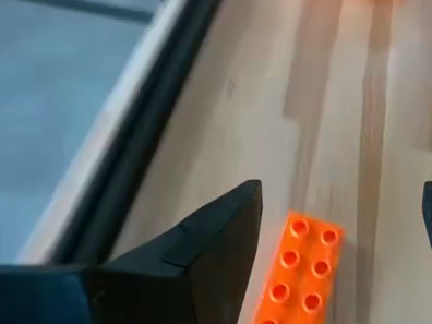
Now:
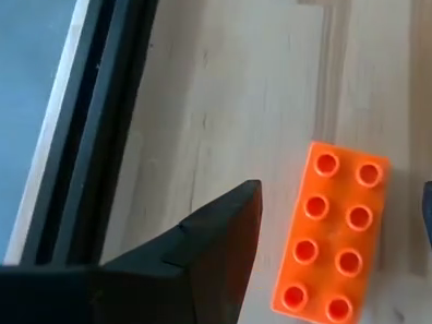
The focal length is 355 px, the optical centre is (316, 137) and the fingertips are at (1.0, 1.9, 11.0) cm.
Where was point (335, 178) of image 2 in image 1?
[305, 239]
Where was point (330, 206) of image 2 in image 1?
[300, 258]
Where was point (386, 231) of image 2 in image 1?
[338, 288]
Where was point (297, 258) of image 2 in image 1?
[273, 297]
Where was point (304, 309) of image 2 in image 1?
out of view
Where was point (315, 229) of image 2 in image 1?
[288, 276]
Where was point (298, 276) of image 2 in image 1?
[272, 312]
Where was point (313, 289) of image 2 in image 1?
[283, 323]
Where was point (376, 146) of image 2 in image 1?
[333, 223]
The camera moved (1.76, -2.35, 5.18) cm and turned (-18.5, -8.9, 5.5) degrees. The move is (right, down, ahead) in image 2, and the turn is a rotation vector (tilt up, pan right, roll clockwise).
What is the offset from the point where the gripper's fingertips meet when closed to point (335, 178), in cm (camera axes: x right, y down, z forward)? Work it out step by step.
Same point in image 1: (305, 239)
Lens distortion: small
Corrected for the turn = (305, 239) rotated by (18.5, 8.9, -5.5) degrees = (364, 120)
Shift in y = 120 - 178 = -58 px
Pixels from centre = 120 - 137 = -17 px
Depth = (focal length · move down - pixels from centre · move ahead) / shift = (355 · (-2.35) - (-17) · 5.18) / (-58) = (-834.25 - (-88.06)) / (-58) = -746.19 / (-58) = 12.9 cm
Right of the camera = (x - centre x) · depth / focal length = (335 - 316) · 12.9 / 355 = 0.7 cm
Down from the camera = (y - centre y) · depth / focal length = (178 - 137) · 12.9 / 355 = 1.5 cm
Offset = (right, down, depth) - fingertips = (0.7, 1.5, 12.9) - (1.0, 1.9, 11.0) = (-0.3, -0.4, 1.9) cm
Is that point where the fingertips would close? no
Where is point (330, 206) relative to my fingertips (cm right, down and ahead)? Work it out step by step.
Same point in image 1: (300, 258)
Lens distortion: small
Corrected for the turn = (300, 258) rotated by (18.5, 8.9, -5.5) degrees = (361, 138)
Shift in y = 138 - 206 = -68 px
Pixels from centre = 138 - 137 = 1 px
Depth = (focal length · move down - pixels from centre · move ahead) / shift = (355 · (-2.35) - 1 · 5.18) / (-68) = (-834.25 - 5.18) / (-68) = -839.43 / (-68) = 12.3 cm
Right of the camera = (x - centre x) · depth / focal length = (330 - 316) · 12.3 / 355 = 0.5 cm
Down from the camera = (y - centre y) · depth / focal length = (206 - 137) · 12.3 / 355 = 2.4 cm
Offset = (right, down, depth) - fingertips = (0.5, 2.4, 12.3) - (1.0, 1.9, 11.0) = (-0.5, 0.5, 1.3) cm
Is that point where the fingertips would close? maybe
